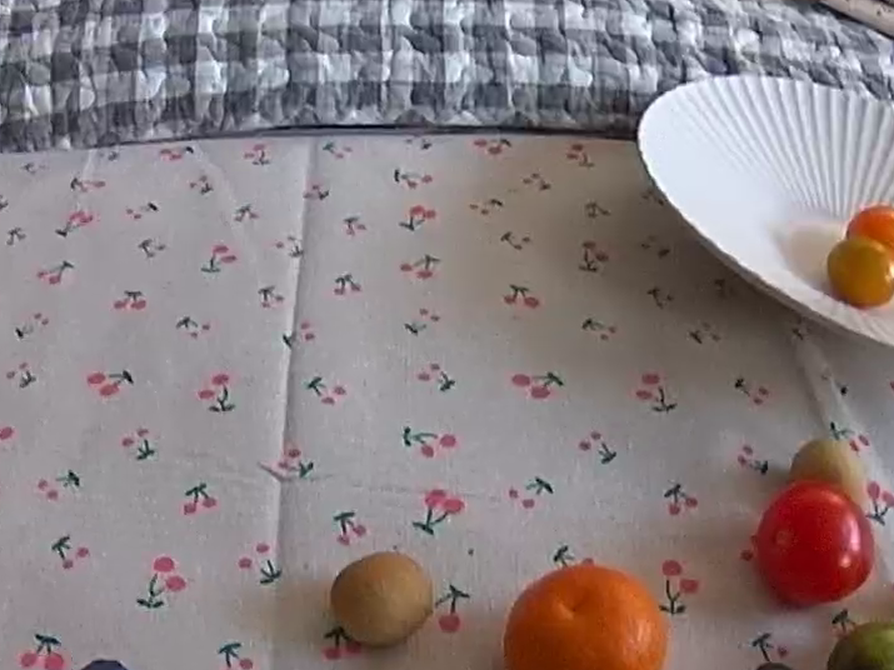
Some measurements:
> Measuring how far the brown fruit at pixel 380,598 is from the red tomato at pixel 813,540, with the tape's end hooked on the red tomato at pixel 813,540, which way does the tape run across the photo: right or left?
Left.
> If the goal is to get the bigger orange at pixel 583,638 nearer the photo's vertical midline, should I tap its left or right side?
Right.
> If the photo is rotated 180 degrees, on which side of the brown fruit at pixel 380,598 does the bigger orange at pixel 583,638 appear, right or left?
Left.
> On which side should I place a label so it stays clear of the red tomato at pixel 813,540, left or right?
Left.
